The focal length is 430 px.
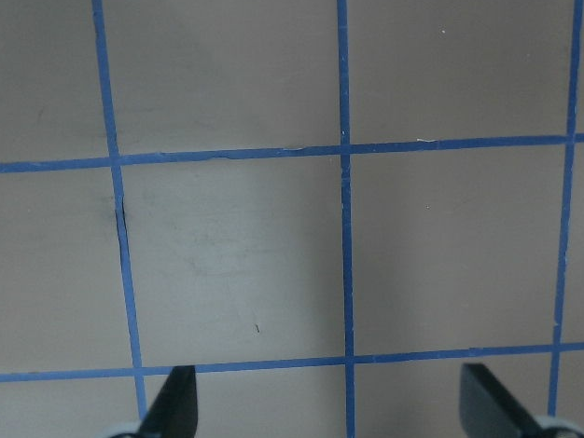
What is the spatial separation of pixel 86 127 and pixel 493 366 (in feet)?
1.709

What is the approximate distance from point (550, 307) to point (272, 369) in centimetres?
32.4

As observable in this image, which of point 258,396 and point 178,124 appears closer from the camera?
point 178,124

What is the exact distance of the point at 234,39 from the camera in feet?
1.414

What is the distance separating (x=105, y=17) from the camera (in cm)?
42.4

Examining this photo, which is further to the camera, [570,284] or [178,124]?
[570,284]

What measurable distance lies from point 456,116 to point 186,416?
413 mm

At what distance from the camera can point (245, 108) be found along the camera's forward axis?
443mm

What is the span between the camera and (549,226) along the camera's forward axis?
472mm

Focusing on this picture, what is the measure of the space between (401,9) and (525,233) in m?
0.273

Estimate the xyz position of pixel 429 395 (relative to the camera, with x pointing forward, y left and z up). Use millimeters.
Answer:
(503, -160, -206)

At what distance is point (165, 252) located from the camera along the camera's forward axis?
467mm

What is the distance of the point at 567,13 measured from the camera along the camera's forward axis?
0.434 m

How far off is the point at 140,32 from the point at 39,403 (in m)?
0.426

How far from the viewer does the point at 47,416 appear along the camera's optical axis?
1.628 feet

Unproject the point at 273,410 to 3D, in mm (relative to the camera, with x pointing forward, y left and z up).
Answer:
(502, 21, -223)

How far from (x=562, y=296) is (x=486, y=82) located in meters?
0.256

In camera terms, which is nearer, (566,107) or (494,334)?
(566,107)

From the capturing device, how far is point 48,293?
1.546 ft

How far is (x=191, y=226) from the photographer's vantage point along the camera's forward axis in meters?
0.463

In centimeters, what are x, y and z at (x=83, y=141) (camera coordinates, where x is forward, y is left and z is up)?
(44.4, 21.5, 8.0)
